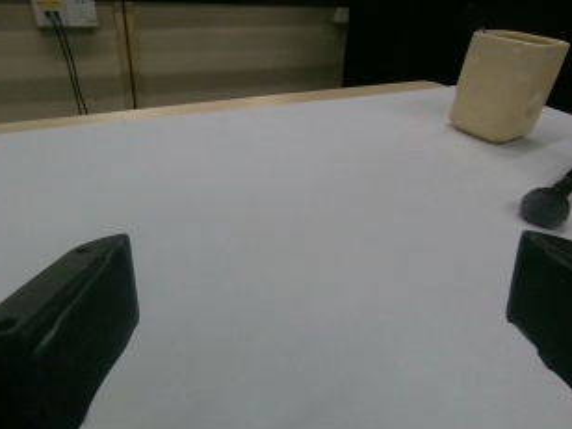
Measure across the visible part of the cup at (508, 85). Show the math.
Actual size ~ 9.9 cm
Endpoints: (463, 70), (547, 98)
Apparent size = sqrt((547 - 463)**2 + (98 - 70)**2) = 89 px
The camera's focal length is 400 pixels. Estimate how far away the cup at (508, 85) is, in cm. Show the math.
Depth = focal length * actual size / apparent size = 400 * 9.9 / 89 = 44.5 cm
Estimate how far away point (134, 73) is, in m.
1.45
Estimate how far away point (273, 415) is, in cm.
17.2
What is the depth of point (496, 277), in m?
0.26
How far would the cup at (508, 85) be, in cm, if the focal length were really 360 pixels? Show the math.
Depth = focal length * actual size / apparent size = 360 * 9.9 / 89 = 40.0 cm
